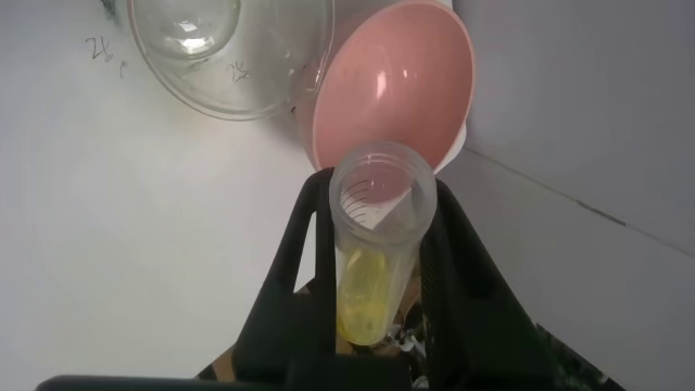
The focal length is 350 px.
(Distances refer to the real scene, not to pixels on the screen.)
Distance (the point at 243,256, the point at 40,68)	201 millimeters
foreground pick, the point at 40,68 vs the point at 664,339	the point at 40,68
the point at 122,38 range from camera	201 millimeters
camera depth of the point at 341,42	209 millimeters
